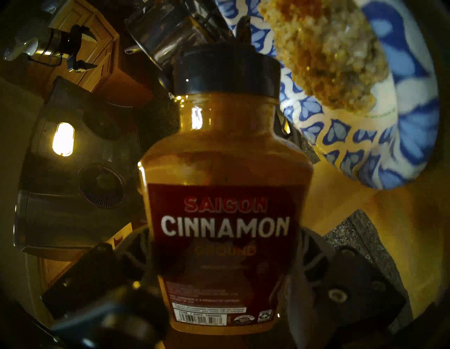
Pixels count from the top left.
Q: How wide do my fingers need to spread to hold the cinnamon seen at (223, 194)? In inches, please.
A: Maybe 2.9 inches.
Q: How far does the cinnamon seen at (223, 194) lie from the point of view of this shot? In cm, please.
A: Close to 6.8 centimeters.
